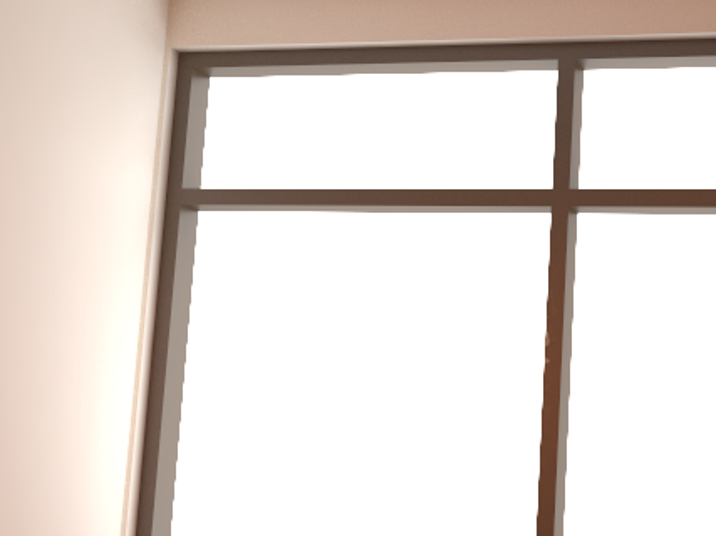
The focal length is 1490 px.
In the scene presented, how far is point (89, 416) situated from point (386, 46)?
5.57 ft

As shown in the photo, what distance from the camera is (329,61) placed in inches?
220

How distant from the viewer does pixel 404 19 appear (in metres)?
5.43

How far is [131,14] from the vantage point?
18.0 ft

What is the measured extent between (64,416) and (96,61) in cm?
122

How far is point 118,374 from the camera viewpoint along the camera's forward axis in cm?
545

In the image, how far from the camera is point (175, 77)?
5803 millimetres

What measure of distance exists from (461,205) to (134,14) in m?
1.38

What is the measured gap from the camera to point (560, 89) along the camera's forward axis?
5.25 m

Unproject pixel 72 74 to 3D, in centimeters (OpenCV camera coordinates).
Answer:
(-95, -65, 510)

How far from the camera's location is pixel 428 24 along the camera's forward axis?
5.40m

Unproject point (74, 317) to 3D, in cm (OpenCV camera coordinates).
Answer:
(-95, 16, 516)

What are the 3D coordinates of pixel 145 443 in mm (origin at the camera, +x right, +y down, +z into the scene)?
(-782, 647, 5639)

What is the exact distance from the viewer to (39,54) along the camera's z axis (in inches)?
193

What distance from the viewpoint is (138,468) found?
561 centimetres

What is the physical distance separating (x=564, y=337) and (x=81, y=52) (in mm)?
1921
